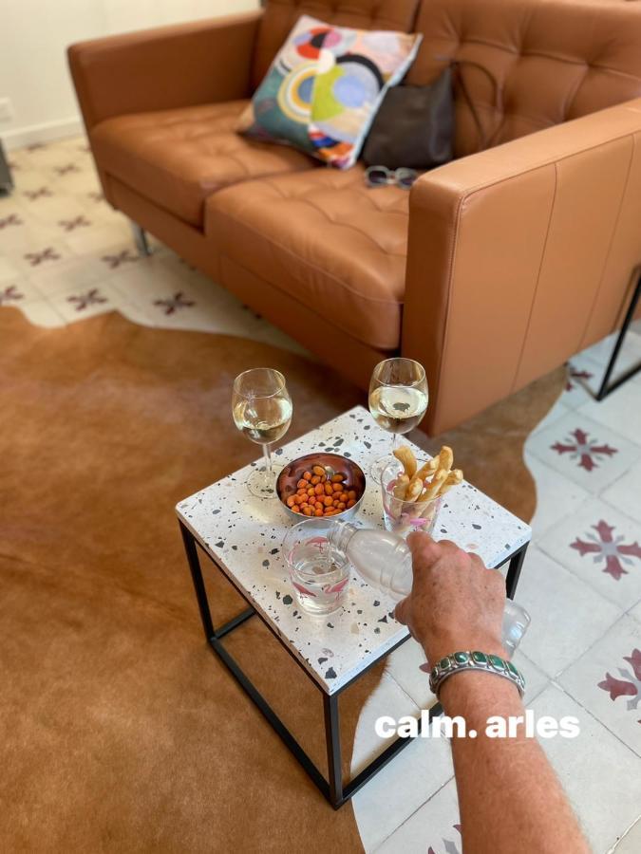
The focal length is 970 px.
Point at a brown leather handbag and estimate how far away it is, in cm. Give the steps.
Pixel: (422, 122)
Edges: (367, 165), (487, 70)
Size in the image = sqrt((487 - 367)^2 + (165 - 70)^2) = 153 px
Real size ≈ 38.2 cm
Depth = focal length * real size / size in the image = 970 * 38.2 / 153 = 242.2 cm
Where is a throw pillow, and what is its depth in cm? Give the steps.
Pixel: (328, 87)
Edges: (257, 139), (409, 34)
Size in the image = sqrt((409 - 257)^2 + (139 - 34)^2) = 185 px
Real size ≈ 47.8 cm
Depth = focal length * real size / size in the image = 970 * 47.8 / 185 = 250.6 cm
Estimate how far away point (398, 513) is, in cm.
151.9
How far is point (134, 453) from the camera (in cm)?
227.3
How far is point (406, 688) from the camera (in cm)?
178.0
